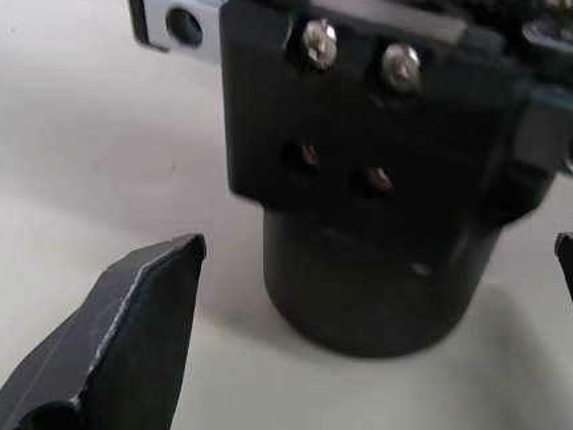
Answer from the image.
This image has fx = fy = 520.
Prompt: What distance separates point <352, 12> from the camera? Roughly is fine. Reply in plain English.
Response: 61 mm, roughly.

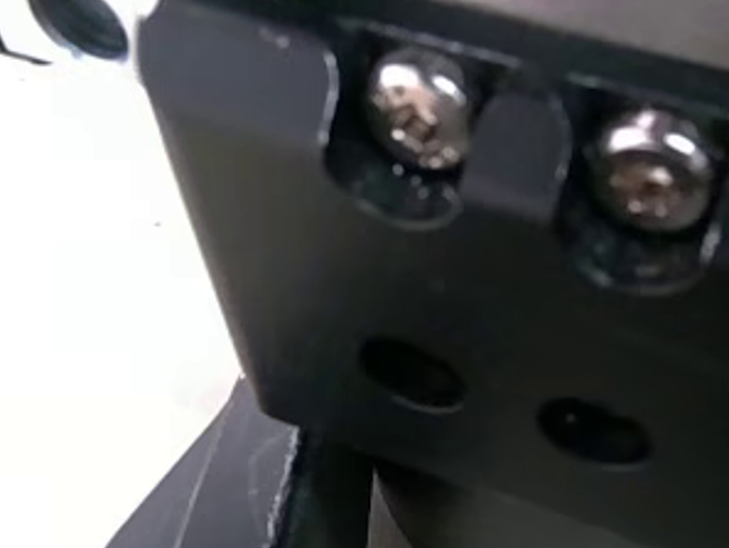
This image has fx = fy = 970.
Prompt: What distance separates point <3, 414> from the camera? Roughly is fine. Reply in plain English.
Response: 109 mm, roughly.

